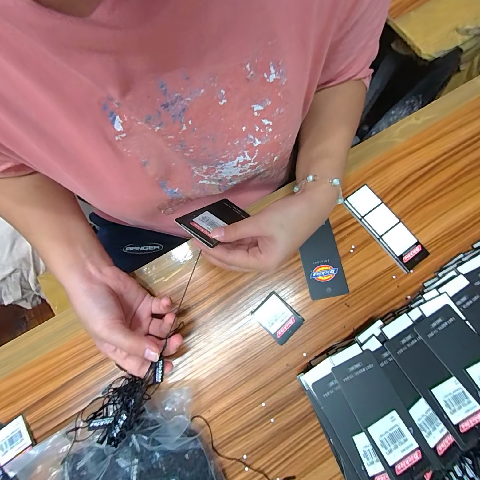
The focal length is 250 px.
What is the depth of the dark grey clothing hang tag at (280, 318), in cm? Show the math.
Opposite edges: (261, 302), (294, 333)
Physical size ≈ 5.5 cm
Size in the image = √((294 - 261)² + (333 - 302)²) = 45 px
Depth = focal length · physical size / size in the image = 250 · 5.5 / 45 = 30.6 cm
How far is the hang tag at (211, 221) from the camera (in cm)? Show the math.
Opposite edges: (192, 236), (231, 201)
Physical size ≈ 5.9 cm
Size in the image = √((231 - 192)² + (236 - 201)²) = 52 px
Depth = focal length · physical size / size in the image = 250 · 5.9 / 52 = 28.4 cm
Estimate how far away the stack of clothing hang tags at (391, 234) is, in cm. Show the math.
Opposite edges: (352, 192), (418, 263)
Physical size ≈ 12.8 cm
Size in the image = √((418 - 352)² + (263 - 192)²) = 97 px
Depth = focal length · physical size / size in the image = 250 · 12.8 / 97 = 33.0 cm
